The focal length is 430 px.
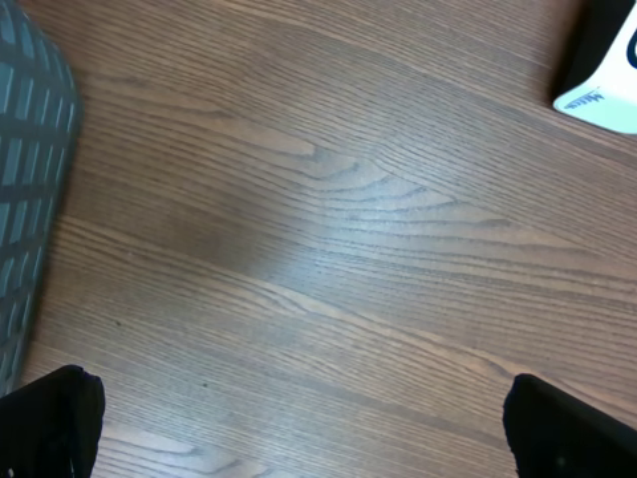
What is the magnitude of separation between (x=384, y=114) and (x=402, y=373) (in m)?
0.229

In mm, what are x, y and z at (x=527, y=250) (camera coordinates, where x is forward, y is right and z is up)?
(395, 188, -10)

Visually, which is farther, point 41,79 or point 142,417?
point 142,417

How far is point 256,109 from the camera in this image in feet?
1.155

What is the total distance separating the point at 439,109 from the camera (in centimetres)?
37.1

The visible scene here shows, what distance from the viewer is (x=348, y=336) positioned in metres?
0.383

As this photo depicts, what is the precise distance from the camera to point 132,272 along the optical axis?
35.3cm

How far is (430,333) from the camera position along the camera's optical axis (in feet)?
1.287

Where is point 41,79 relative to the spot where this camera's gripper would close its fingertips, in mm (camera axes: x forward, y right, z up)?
(142, -152, 125)

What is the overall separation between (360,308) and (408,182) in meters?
0.117

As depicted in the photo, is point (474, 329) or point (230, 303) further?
point (474, 329)

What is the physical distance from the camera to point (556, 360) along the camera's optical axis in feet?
1.349

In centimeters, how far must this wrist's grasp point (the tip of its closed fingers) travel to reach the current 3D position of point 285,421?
31.8

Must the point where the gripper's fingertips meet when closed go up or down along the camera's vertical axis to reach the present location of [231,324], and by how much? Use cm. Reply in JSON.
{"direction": "down", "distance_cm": 4.0}

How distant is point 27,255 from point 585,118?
1.481 ft

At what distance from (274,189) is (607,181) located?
30.0 centimetres

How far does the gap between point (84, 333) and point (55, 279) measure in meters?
0.051

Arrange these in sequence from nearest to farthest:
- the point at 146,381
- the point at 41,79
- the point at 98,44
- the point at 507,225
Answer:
the point at 41,79 < the point at 98,44 < the point at 146,381 < the point at 507,225

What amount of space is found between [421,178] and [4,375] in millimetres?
355

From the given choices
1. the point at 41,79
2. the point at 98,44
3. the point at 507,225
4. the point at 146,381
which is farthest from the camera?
the point at 507,225

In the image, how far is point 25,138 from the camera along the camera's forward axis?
0.765 feet

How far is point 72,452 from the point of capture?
8.6 cm

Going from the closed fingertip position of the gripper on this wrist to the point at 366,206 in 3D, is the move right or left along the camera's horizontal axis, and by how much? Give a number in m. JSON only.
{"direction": "right", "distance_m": 0.046}

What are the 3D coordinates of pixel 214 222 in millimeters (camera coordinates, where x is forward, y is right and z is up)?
(357, -87, 14)

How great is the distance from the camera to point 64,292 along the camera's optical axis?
1.139 ft

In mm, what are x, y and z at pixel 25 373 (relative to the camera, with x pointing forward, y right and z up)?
(349, -247, -114)
